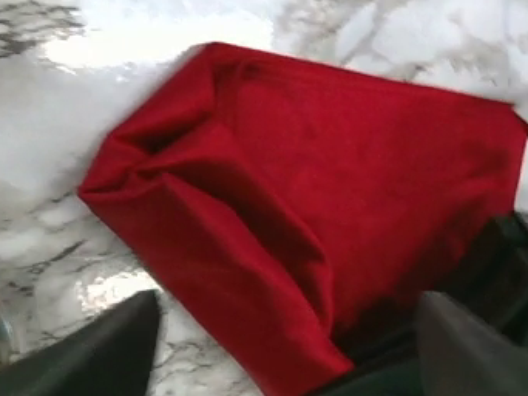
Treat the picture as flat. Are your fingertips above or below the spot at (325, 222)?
below

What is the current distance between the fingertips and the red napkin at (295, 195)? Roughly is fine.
about 12 centimeters

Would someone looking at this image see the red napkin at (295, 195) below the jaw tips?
no

